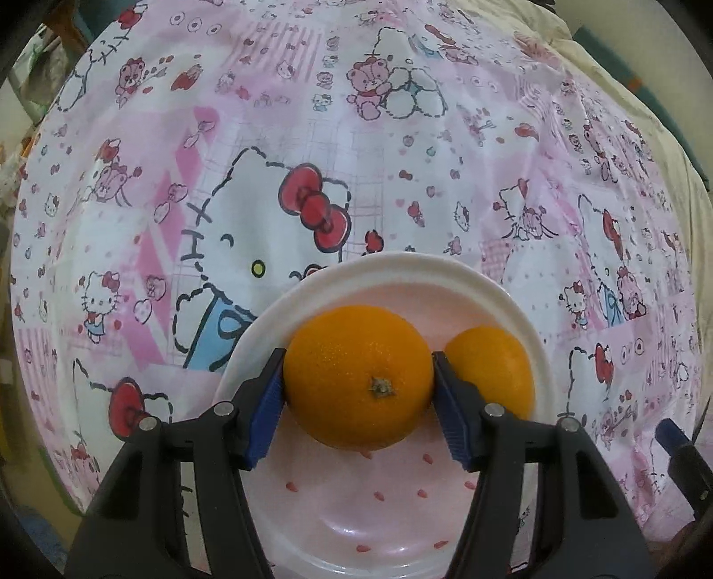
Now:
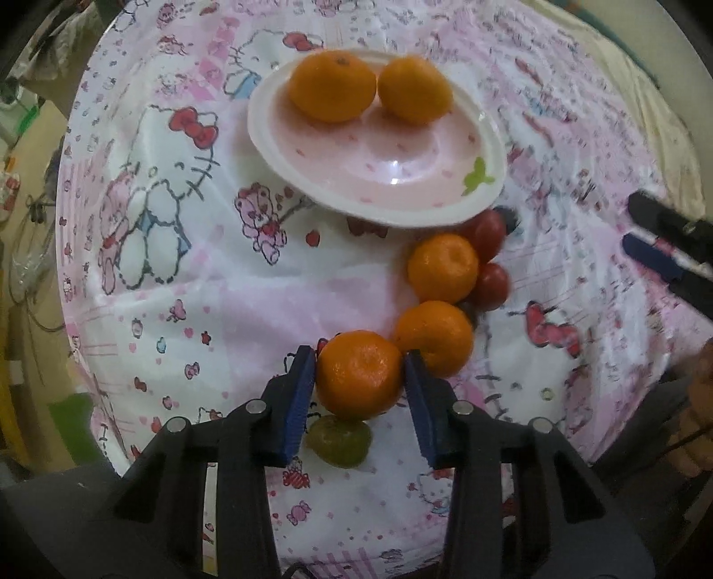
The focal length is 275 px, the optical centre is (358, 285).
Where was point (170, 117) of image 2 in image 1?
[108, 403]
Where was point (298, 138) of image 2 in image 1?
[289, 462]
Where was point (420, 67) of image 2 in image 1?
[501, 380]
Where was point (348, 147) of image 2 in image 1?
[357, 470]
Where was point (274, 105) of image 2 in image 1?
hidden
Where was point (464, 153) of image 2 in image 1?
hidden
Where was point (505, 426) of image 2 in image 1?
on the gripper
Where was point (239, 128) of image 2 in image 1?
hidden
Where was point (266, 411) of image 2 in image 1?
on the gripper
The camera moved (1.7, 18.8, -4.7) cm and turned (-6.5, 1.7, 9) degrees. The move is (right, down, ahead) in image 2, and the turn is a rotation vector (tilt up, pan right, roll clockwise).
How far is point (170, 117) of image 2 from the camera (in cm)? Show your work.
Same point in image 1: (108, 403)
Lens distortion: too large to triangulate
Estimated depth ≈ 13.4 cm
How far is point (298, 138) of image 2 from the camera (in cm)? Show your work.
Same point in image 1: (289, 462)
Lens distortion: too large to triangulate
Estimated depth ≈ 17.3 cm
